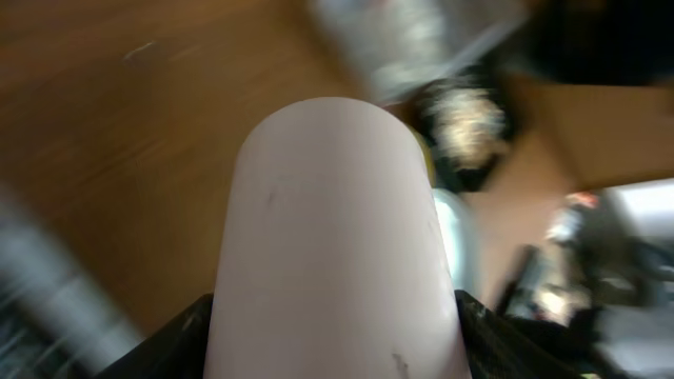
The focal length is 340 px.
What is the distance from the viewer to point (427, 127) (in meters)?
0.571

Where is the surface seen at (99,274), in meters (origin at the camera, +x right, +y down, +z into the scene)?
(-0.199, 0.070, 0.282)

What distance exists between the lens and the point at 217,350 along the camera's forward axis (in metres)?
0.071

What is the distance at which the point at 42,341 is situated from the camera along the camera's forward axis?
24.6cm

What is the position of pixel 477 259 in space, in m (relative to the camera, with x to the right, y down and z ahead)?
(0.237, 0.118, 0.580)

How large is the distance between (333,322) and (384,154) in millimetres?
50

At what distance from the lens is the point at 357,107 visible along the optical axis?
0.343 feet

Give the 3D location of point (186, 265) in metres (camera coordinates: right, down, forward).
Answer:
(-0.143, 0.071, 0.322)

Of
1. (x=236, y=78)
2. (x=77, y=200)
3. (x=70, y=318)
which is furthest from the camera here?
(x=236, y=78)

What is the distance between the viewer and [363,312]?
66 mm

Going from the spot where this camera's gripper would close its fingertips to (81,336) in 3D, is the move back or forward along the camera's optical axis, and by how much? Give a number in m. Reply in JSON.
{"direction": "forward", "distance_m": 0.167}

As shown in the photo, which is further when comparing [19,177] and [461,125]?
[461,125]

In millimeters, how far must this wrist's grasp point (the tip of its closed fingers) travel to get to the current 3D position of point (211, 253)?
274

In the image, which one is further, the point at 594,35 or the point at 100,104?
the point at 100,104

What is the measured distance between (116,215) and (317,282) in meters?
0.298

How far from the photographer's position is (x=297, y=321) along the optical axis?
0.209ft

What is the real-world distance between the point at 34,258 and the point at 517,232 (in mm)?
722

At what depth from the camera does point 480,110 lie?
0.682 metres

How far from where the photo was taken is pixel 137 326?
0.950ft

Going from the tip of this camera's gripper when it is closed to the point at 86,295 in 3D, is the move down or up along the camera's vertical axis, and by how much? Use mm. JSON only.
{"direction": "down", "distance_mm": 51}

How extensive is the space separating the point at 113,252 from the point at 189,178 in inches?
3.65

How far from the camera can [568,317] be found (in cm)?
48.7

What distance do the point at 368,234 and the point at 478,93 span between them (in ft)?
2.297

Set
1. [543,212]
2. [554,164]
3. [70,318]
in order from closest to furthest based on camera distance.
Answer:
[70,318] → [543,212] → [554,164]

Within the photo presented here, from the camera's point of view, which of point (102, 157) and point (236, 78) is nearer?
point (102, 157)

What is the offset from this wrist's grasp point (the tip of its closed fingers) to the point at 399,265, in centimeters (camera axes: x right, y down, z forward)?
(1.4, -1.7, -2.0)

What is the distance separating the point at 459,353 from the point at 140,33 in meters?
0.399
